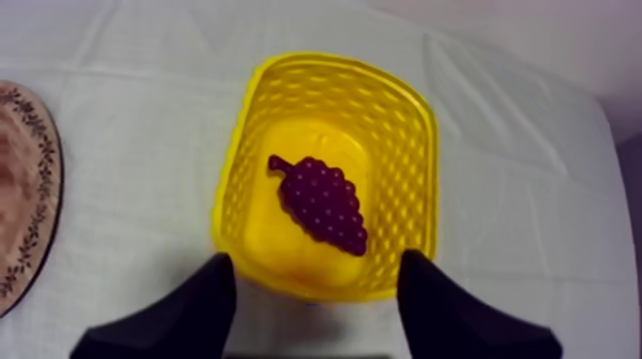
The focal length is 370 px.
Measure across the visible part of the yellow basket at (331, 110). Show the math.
Real size: about 18.2 cm
Edge pixels: (227, 153), (436, 205)
Size in pixels = sqrt((436 - 227)^2 + (205 - 153)^2) = 215 px
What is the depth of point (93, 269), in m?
0.31
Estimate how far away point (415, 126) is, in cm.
34.4
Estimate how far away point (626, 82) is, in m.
0.56
